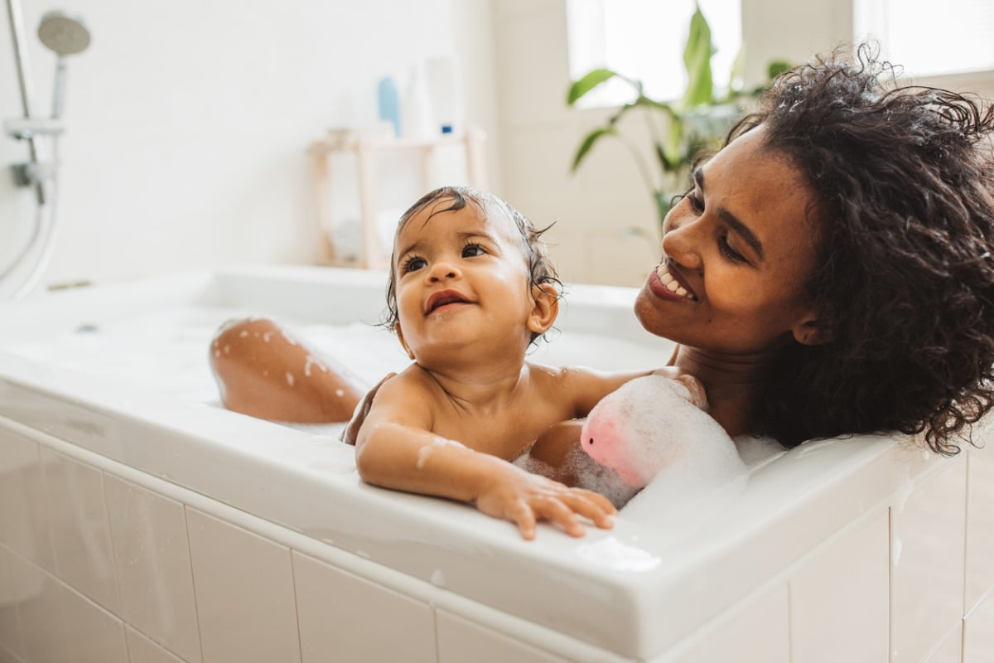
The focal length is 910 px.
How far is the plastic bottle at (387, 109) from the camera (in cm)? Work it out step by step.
Endpoints: (391, 76), (395, 135)
Actual size: about 20.5 cm
Size in pixels = sqrt((395 - 391)^2 + (135 - 76)^2) = 59 px
Depth = focal length * actual size / size in pixels = 910 * 20.5 / 59 = 316.2 cm
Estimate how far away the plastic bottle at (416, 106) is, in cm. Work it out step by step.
Endpoints: (417, 64), (417, 138)
Actual size: about 24.6 cm
Size in pixels = 138 - 64 = 74 px
Depth = focal length * actual size / size in pixels = 910 * 24.6 / 74 = 302.5 cm
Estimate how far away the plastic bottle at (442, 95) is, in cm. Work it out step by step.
Endpoints: (441, 55), (449, 134)
Actual size: about 27.2 cm
Size in pixels = sqrt((449 - 441)^2 + (134 - 55)^2) = 79 px
Depth = focal length * actual size / size in pixels = 910 * 27.2 / 79 = 313.3 cm
